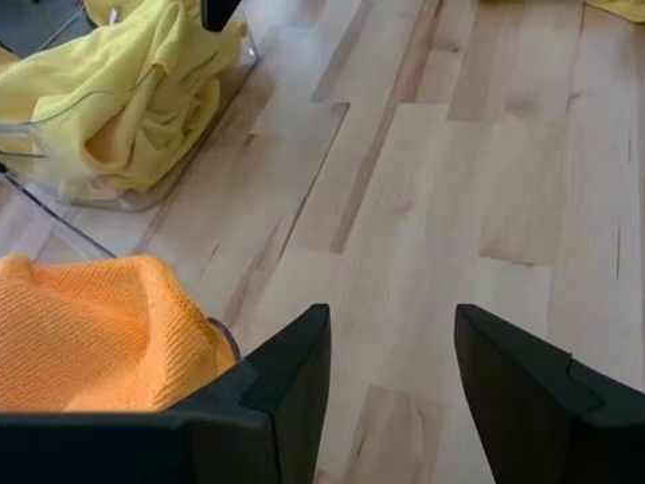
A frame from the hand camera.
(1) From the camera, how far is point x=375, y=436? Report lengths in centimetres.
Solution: 22.4 centimetres
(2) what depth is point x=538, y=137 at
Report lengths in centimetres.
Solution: 30.3 centimetres
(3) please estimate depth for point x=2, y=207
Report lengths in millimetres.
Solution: 452 millimetres
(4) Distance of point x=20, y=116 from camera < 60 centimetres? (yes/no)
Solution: yes
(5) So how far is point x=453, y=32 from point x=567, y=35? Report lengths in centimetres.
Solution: 10.0 centimetres
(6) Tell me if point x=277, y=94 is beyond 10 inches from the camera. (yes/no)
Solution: yes
